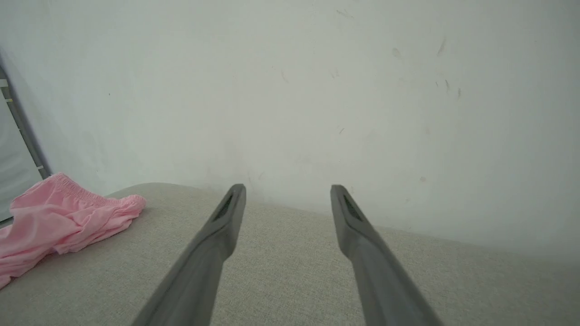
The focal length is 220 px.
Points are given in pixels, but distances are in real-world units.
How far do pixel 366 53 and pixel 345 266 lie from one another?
1.011ft

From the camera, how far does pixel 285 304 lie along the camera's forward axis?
8.71 inches

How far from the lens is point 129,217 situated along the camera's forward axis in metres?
0.358

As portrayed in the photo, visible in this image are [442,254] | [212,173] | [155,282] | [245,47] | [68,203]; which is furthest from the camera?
[212,173]

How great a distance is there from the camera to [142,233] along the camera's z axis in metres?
0.338

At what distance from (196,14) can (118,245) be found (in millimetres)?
445

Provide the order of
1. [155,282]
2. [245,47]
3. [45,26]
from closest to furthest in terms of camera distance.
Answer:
[155,282]
[245,47]
[45,26]

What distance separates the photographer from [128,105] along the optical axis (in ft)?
2.220

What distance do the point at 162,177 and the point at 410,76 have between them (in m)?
0.767

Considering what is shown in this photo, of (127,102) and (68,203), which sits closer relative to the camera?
(68,203)

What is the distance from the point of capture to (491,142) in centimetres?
32.0

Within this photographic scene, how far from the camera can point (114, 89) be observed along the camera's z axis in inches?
26.67

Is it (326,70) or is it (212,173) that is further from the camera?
(212,173)

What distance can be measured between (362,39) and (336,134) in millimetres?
160

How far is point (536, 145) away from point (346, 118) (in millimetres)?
268

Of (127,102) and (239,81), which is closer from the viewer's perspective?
(239,81)

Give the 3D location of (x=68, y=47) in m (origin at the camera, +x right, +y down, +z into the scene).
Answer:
(-0.729, -0.378, 0.703)

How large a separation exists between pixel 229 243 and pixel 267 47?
0.407 m

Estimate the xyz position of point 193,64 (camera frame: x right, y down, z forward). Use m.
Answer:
(-0.216, -0.220, 0.505)

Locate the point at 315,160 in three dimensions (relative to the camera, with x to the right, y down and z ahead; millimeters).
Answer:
(54, -4, 463)

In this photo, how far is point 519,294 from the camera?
22.1cm

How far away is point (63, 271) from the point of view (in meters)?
0.268

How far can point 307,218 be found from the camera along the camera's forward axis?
1.219 ft
